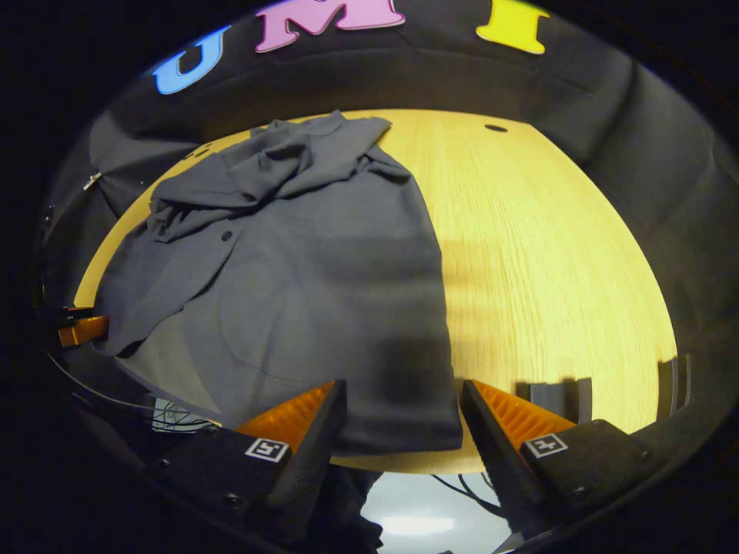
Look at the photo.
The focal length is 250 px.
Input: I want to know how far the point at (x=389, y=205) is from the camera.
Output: 253 millimeters
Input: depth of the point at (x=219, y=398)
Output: 141 millimeters
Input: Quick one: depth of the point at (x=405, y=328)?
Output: 164 millimeters
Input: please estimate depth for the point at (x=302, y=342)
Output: 167 millimeters
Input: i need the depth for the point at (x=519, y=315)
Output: 158 millimeters
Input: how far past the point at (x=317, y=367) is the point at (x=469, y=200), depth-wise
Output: 97 millimeters
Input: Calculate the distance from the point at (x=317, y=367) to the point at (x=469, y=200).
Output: 243 millimeters
